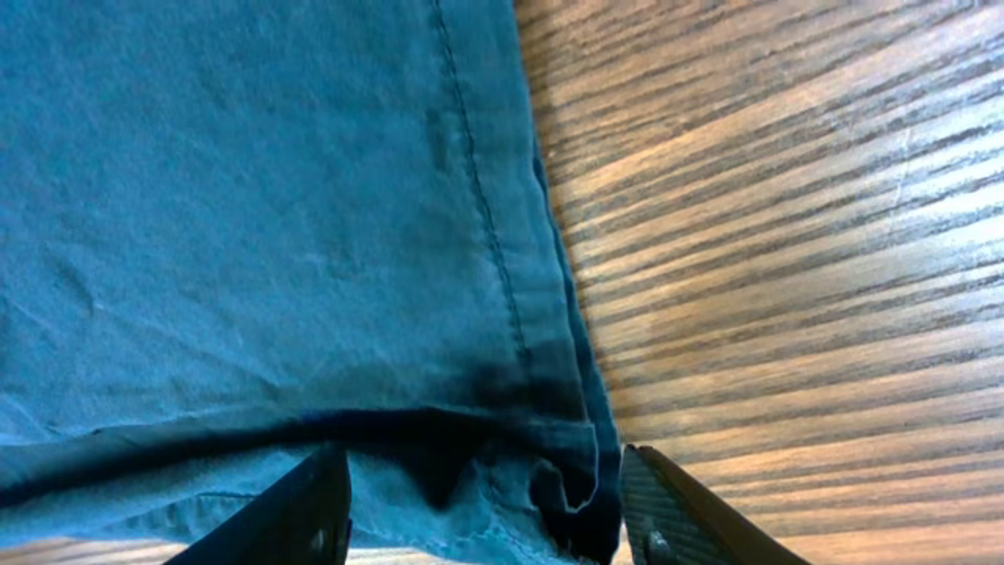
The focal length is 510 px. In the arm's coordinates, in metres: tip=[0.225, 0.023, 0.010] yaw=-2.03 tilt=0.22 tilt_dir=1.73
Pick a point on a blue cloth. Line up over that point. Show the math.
Blue cloth: at (287, 289)
Where the gripper would land: (513, 393)
Error right in the picture ≈ -0.049 m
Error up in the picture ≈ 0.020 m
Picture right, in the arm's axes = (cos(yaw), sin(yaw)) = (cos(-2.03), sin(-2.03)) = (-0.443, -0.896)
Picture up, in the arm's axes = (-sin(yaw), cos(yaw)) = (0.896, -0.443)
Move = error right × picture right + error up × picture up = -0.049 × (-0.443, -0.896) + 0.020 × (0.896, -0.443) = (0.040, 0.035) m
Goal = tip + move = (0.225, 0.023) + (0.040, 0.035) = (0.265, 0.058) m
Length of the move = √(0.040² + 0.035²) = 0.053 m
Already lined up (within 0.02 m)? 0.053 ≥ 0.02, so no
